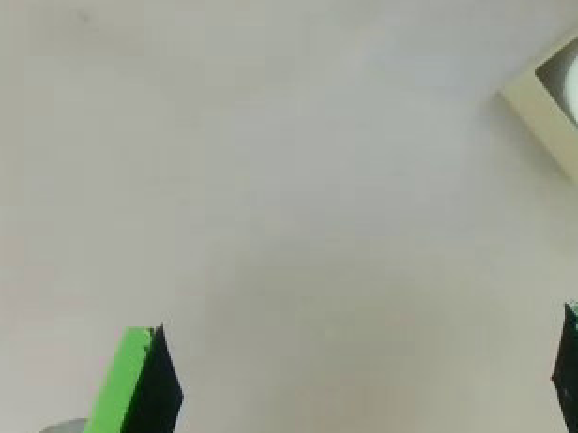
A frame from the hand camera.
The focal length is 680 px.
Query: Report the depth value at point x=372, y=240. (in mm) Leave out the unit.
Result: 424
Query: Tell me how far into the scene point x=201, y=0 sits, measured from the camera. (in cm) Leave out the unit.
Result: 42.4
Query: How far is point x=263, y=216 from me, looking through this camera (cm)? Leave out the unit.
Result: 43.0
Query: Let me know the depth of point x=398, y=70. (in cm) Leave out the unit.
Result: 41.4
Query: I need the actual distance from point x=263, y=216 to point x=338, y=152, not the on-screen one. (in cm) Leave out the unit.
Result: 6.2
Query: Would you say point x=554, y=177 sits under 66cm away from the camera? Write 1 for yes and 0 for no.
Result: 1
